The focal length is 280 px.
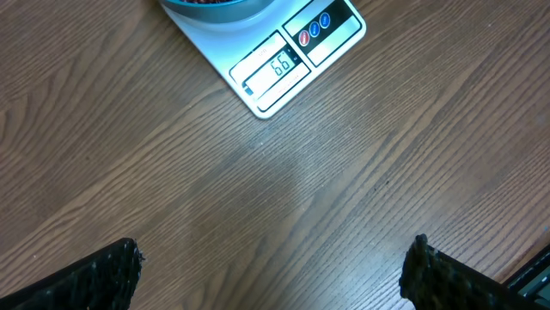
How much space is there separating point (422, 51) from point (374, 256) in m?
0.233

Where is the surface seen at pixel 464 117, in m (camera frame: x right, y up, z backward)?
(0.210, 0.043, -0.308)

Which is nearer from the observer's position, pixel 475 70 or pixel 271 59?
pixel 271 59

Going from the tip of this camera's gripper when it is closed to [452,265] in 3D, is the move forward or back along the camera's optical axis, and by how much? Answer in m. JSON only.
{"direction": "back", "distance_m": 0.022}

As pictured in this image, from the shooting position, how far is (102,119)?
0.303 meters

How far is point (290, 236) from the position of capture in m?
0.303

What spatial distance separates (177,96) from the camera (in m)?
0.304

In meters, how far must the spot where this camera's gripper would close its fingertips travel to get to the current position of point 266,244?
0.216

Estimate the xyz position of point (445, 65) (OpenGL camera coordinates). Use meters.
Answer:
(0.189, 0.101, -0.309)

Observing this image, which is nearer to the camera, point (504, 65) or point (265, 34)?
point (265, 34)

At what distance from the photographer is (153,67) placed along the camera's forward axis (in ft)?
0.999

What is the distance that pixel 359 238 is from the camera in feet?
0.997

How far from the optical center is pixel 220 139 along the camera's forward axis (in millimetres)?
304

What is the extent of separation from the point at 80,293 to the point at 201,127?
9.71 inches

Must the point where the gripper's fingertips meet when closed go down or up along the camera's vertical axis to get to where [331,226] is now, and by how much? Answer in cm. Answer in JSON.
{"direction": "down", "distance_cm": 4.2}

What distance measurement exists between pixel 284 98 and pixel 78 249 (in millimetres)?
275

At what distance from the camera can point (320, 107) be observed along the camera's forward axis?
30.6cm

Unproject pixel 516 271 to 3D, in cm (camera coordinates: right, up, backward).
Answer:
(26.6, -12.8, -30.6)

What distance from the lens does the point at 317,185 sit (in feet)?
0.998

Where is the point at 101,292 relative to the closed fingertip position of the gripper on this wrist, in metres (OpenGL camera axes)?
(-0.048, -0.004, 0.018)

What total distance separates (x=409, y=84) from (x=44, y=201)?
420 mm

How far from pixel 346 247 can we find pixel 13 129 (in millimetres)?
385

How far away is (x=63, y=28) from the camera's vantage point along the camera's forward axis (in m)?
0.305

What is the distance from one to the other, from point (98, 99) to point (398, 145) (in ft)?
1.092
